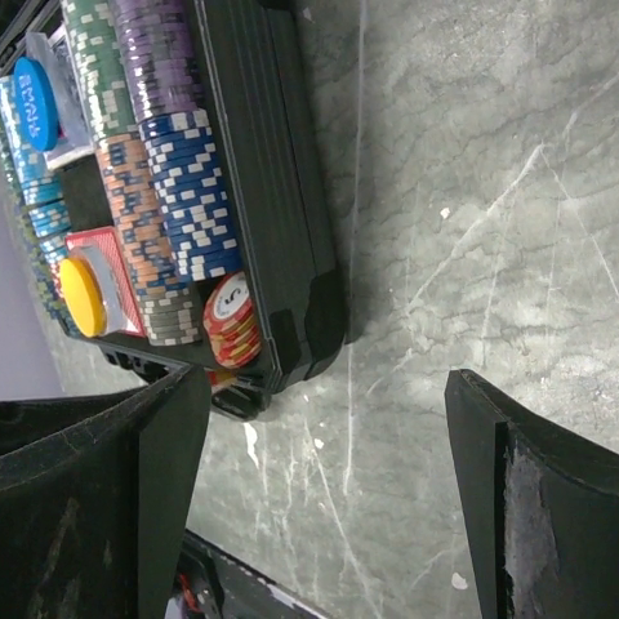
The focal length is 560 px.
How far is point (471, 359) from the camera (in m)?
0.228
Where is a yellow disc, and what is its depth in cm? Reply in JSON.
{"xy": [83, 297], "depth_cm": 33.0}
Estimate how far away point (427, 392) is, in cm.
25.2
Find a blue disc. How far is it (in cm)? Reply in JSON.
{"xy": [32, 93], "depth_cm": 30.1}
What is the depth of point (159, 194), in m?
0.234
